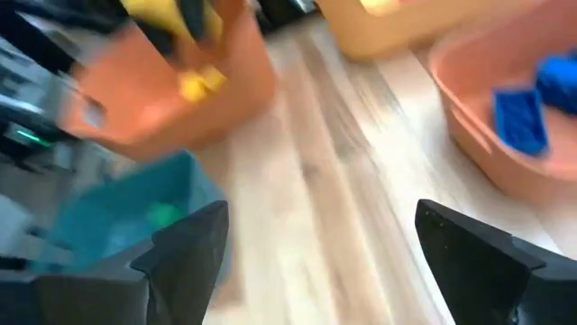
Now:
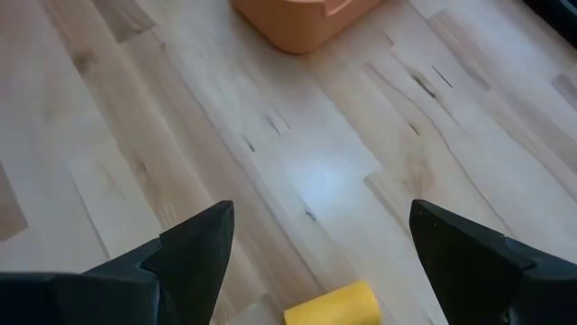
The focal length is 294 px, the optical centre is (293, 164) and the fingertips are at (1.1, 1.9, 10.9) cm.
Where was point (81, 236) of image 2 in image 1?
out of view
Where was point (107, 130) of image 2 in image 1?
[316, 235]
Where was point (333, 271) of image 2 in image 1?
out of view
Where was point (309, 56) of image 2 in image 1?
[541, 208]
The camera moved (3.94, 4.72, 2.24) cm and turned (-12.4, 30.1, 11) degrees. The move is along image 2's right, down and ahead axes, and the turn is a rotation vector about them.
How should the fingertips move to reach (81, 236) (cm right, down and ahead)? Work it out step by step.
Match in image 1: out of view, so can't triangulate
Depth ≈ 22.9 cm
Right of the camera ≈ -16.7 cm
Down from the camera ≈ 5.7 cm
From the fingertips = (right, down, depth) − fingertips = (-16.7, 5.7, 22.9) − (1.1, 1.9, 10.9) = (-17.8, 3.8, 12.0) cm
If I closed now, would that point be between the fingertips? no
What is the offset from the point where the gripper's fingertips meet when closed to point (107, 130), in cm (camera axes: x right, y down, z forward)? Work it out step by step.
Match in image 1: (316, 235)
Lens distortion: small
With the camera's turn undone = (316, 235) rotated by (12.4, -30.1, -11) degrees = (162, 182)
Parallax in x = 162 − 107 = 55 px
Pixels from centre = 162 − 293 = -131 px
Depth = (focal length × move right − pixels from centre × move ahead) / parallax = (294 × 3.94 − (-131) × 2.24) / 55 = (1158.36 − (-293.44)) / 55 = 1451.8 / 55 = 26.4 cm
Right of the camera = (x − centre x) × depth / focal length = (107 − 293) × 26.4 / 294 = -16.7 cm
Down from the camera = (y − centre y) × depth / focal length = (130 − 164) × 26.4 / 294 = -3.1 cm
From the fingertips = (right, down, depth) − fingertips = (-16.7, -3.1, 26.4) − (1.1, 1.9, 10.9) = (-17.8, -5.0, 15.5) cm
If I closed now, would that point be between the fingertips? no
